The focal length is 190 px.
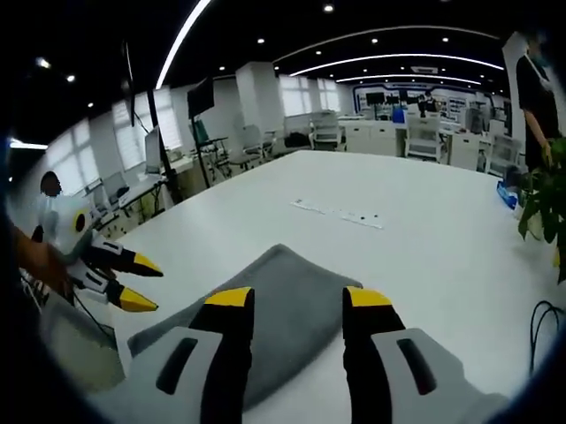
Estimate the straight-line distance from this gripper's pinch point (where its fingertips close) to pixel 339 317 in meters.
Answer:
0.144

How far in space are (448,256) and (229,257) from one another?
0.451 meters

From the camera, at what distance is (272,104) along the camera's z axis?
4243 millimetres

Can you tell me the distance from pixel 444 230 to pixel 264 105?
467.5 centimetres

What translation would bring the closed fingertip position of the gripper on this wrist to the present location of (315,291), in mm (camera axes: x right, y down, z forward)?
(26, 77, 141)

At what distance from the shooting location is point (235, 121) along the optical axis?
4608 millimetres

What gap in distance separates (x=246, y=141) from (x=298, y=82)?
3.343 m

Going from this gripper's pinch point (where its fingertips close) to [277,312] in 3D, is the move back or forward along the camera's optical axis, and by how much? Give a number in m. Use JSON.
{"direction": "forward", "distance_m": 0.117}

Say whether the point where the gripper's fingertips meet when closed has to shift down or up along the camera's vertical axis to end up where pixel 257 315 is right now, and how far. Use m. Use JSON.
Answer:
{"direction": "down", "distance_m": 0.107}

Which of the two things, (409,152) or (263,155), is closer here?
(409,152)

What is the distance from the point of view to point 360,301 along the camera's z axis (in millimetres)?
82

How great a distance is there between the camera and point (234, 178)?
3.006 ft

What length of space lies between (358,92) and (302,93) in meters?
2.142

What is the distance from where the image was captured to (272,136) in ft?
11.995

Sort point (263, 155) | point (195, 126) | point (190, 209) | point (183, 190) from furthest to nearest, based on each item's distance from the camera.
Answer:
point (263, 155) → point (183, 190) → point (195, 126) → point (190, 209)

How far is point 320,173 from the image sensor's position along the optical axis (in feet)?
2.489

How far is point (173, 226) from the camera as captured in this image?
550 millimetres

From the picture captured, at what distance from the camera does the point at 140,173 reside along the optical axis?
10.725 ft

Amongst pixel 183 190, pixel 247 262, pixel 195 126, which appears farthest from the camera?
pixel 183 190

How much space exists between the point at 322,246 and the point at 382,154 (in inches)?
100.10

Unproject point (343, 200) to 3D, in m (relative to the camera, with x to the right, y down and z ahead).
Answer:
(0.149, -0.020, 0.522)

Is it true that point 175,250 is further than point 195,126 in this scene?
No

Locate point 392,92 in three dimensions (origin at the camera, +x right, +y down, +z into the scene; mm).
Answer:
(3429, -3920, 4797)

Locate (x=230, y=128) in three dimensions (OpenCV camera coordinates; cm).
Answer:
(-165.4, -213.2, 455.6)

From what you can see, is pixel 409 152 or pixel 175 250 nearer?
pixel 175 250

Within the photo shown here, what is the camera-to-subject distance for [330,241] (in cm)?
37.4

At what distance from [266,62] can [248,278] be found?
5194mm
